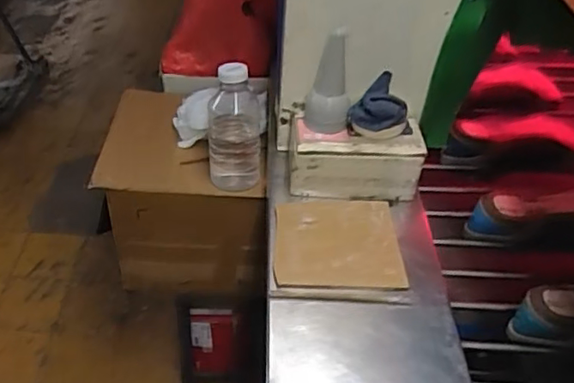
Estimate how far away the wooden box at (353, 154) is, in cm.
91.8
